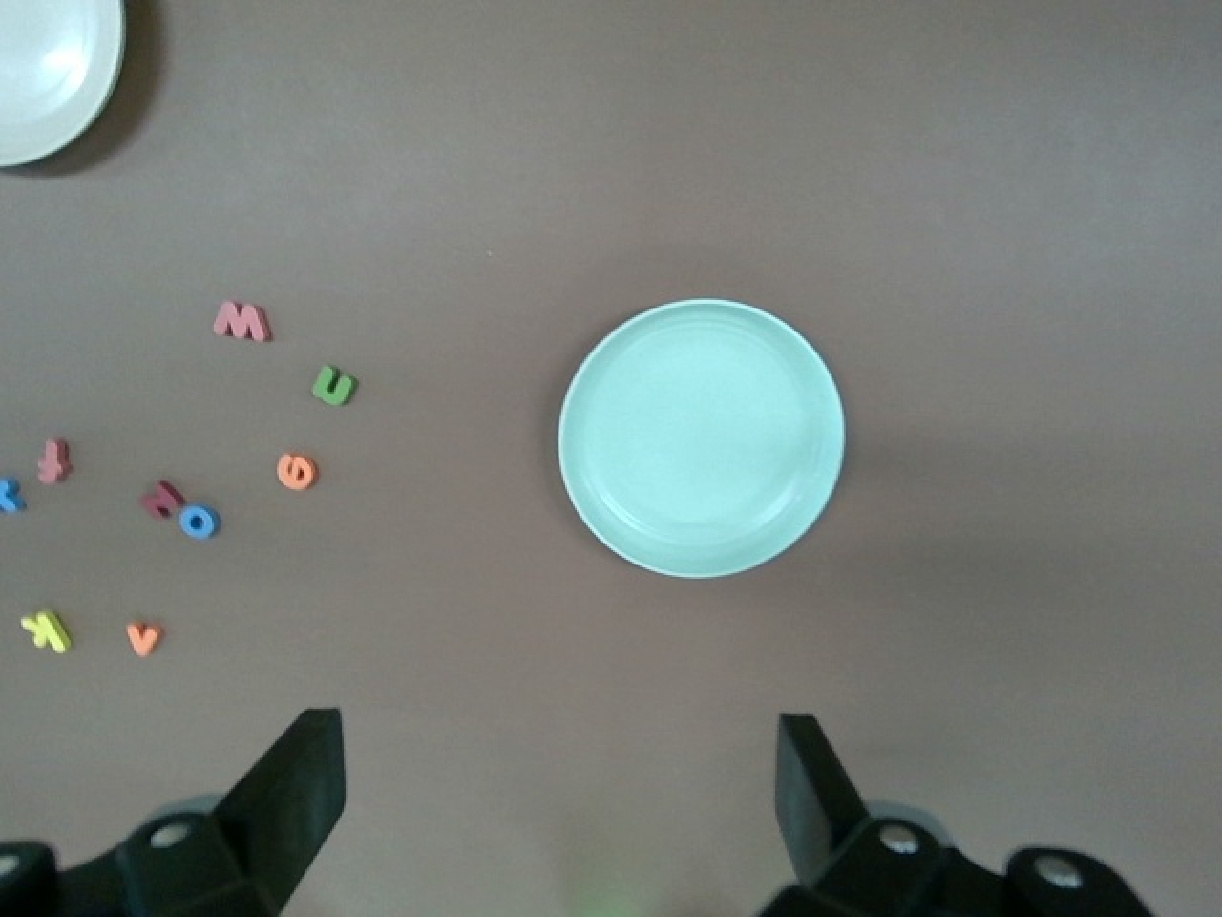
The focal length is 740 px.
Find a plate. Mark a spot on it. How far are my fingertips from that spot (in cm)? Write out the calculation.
Where the fingertips would meet: at (567, 730), depth ≈ 16.4 cm
Plate: at (701, 419), depth ≈ 53.0 cm
Ahead = object depth - fingertip depth = 53.0 - 16.4 = 36.6 cm
Right of the fingertips ≈ 7.2 cm
Down from the fingertips ≈ -9.0 cm
Total distance = √(ahead² + right² + down²) = √(36.6² + 7.2² + (-9.0)²) = 38.4 cm
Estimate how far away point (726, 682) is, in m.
0.59
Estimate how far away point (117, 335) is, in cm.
52.4
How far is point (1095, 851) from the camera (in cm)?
61.7
